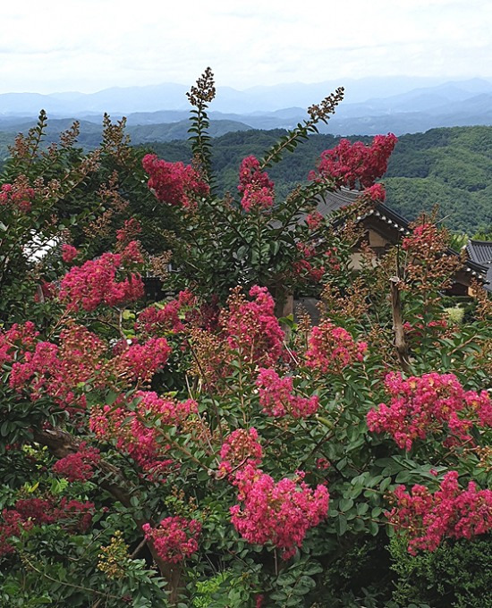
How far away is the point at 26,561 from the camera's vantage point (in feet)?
6.98

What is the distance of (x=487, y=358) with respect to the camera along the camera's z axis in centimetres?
223

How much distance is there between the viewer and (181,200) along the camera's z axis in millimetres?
3449

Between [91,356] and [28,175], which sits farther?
[28,175]

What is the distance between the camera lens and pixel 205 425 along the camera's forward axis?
2.16 metres

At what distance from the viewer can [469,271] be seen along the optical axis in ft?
33.3

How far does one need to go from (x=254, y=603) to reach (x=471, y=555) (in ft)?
3.09

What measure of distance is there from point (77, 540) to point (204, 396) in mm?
708

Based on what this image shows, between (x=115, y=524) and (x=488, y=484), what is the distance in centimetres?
135

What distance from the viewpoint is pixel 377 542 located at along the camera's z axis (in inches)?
110

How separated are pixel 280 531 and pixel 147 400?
0.57m

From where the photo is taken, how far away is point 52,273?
3.21 metres

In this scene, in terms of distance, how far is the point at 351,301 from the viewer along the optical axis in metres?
2.59

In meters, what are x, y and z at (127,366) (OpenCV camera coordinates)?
(-0.39, 0.20, 2.18)

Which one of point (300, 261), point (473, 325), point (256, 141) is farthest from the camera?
point (256, 141)

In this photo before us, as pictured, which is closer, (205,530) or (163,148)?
(205,530)

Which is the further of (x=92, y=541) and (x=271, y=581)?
(x=92, y=541)

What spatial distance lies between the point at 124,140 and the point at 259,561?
241cm

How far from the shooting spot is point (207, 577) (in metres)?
2.58

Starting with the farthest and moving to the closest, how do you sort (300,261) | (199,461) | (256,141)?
(256,141) > (300,261) > (199,461)

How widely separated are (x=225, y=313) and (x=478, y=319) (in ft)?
3.62

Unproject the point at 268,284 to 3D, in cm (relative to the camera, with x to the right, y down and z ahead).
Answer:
(12, -10, 341)

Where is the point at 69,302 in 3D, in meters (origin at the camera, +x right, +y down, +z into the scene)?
(-0.69, -0.01, 2.59)
